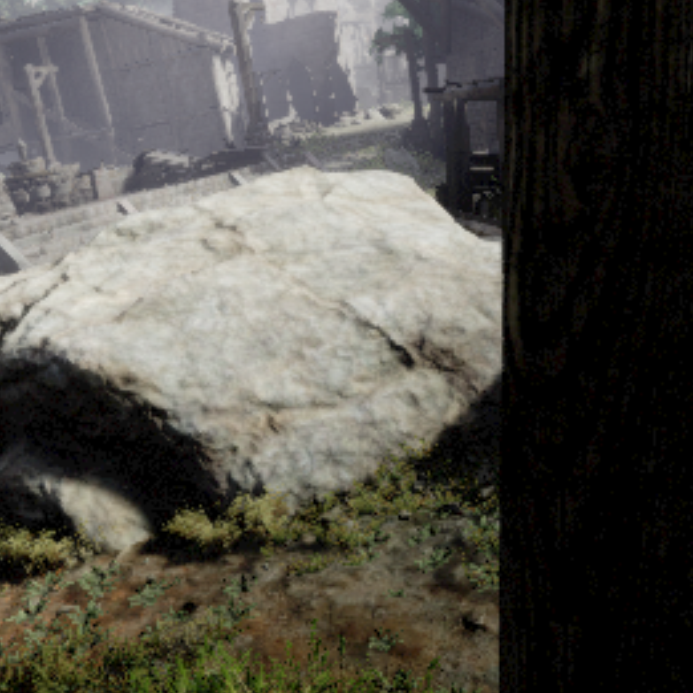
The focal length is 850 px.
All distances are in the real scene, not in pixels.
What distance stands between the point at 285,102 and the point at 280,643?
53050 mm

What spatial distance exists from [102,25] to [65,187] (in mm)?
22181

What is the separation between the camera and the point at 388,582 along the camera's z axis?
5.31 m

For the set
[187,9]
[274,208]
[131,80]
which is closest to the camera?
[274,208]

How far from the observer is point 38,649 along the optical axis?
504 centimetres

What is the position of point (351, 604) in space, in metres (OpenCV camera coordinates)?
(0.01, 1.55, 5.14)

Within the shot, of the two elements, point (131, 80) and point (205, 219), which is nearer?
point (205, 219)

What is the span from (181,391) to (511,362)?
16.8ft

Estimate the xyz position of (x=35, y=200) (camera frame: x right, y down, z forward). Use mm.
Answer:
(-8460, -3947, 22218)

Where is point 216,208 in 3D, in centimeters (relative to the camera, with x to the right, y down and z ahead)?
(-140, -144, 877)

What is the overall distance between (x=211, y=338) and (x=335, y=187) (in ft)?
10.6

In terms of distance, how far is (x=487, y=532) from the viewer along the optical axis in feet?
18.5

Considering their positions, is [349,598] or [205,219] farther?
[205,219]

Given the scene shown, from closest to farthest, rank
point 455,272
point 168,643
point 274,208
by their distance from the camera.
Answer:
point 168,643 < point 455,272 < point 274,208

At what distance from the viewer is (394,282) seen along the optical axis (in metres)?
7.86

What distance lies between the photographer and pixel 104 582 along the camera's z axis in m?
5.71

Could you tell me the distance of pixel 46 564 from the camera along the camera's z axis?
615 cm

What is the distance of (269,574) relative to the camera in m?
5.59

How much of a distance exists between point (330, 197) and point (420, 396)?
116 inches

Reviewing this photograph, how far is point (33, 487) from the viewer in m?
6.38

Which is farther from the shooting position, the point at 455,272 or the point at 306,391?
the point at 455,272

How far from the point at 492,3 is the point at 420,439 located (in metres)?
23.2

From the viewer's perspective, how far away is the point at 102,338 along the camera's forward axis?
6.58m
